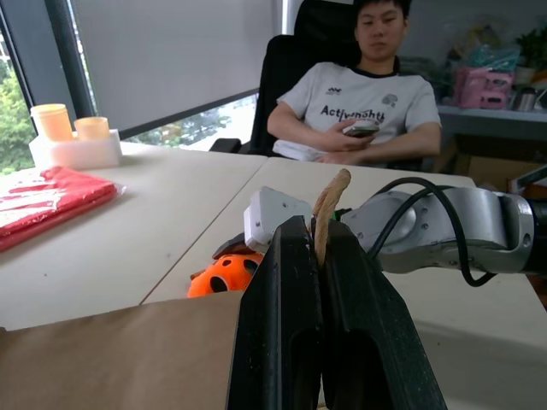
Is the person at pixel 358,102 farther from the camera than point 144,340? True or false? -> true
I want to know how far point 13,48 is from the camera. Answer in centimetres. -> 83.5
Given point 394,76 and point 160,379, return the one farther from the camera. -> point 394,76
Compute the depth of point 138,378 in camera coordinates. Answer in centimetres. -> 24.3
What depth does the camera see point 256,222 at (centimetres)? -> 26.0
From the camera, how far is point 538,212 (centimetres)? -> 23.3
